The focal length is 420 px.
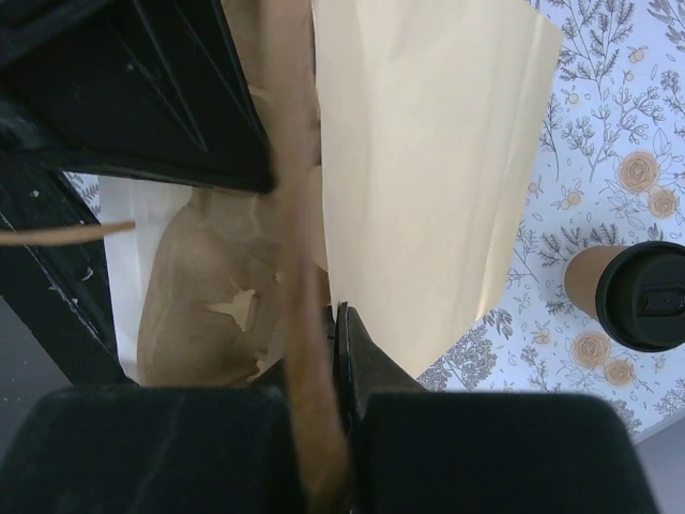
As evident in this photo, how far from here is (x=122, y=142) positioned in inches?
4.36

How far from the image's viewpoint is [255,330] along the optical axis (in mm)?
195

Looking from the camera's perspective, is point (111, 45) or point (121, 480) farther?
point (111, 45)

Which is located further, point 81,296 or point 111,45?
point 81,296

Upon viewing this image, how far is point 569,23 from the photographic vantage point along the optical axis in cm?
38.5

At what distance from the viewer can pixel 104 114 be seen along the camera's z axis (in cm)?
10.6

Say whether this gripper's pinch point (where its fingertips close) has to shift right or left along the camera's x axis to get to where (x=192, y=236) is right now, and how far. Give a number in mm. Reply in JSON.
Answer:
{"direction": "left", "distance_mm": 62}

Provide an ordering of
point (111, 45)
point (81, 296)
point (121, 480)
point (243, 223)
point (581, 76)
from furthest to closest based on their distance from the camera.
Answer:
point (81, 296)
point (581, 76)
point (243, 223)
point (111, 45)
point (121, 480)

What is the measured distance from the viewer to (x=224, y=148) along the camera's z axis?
0.14 meters

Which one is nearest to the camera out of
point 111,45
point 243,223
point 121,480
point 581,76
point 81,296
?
point 121,480

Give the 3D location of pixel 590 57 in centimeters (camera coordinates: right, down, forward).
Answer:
(23.2, -19.1, 38.9)

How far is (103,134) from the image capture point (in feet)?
0.35

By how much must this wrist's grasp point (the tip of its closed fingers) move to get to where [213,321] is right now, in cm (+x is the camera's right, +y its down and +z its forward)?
(-5.8, 0.8, 4.3)

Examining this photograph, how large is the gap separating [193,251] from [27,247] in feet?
1.16

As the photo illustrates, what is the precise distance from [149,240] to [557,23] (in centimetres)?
40.5

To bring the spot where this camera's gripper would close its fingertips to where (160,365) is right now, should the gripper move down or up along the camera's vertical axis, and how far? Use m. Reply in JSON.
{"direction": "down", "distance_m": 0.027}

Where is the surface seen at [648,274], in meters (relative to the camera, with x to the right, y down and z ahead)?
(0.231, 0.010, 0.315)

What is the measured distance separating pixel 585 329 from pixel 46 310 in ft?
1.82

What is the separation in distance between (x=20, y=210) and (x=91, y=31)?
1.336ft

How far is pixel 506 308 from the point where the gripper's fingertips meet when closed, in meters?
0.33

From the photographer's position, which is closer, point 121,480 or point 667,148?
point 121,480

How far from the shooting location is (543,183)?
40.7cm

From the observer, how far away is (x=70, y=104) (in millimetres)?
99

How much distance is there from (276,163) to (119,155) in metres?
0.06

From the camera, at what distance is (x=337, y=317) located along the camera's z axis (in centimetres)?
13.3

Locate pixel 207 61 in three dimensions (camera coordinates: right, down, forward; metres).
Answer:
(-0.042, -0.062, 0.130)

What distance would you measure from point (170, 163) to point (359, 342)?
0.08m
